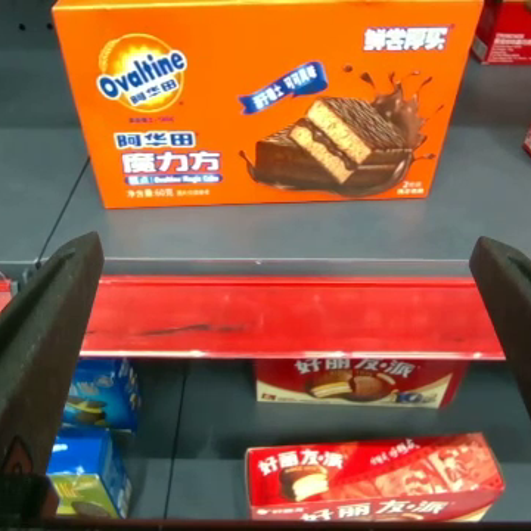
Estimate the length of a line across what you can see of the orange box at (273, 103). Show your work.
Actual size ≈ 17.6 cm
Edges: (77, 103), (453, 103)
Size in pixels = 453 - 77 = 376 px
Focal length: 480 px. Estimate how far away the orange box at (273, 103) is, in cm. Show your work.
Depth = focal length · actual size / size in pixels = 480 · 17.6 / 376 = 22.5 cm
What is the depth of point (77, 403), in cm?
56.3
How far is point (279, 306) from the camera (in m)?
0.23
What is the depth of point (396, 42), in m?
0.21
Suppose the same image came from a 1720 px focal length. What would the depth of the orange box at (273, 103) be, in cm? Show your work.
Depth = focal length · actual size / size in pixels = 1720 · 17.6 / 376 = 80.5 cm
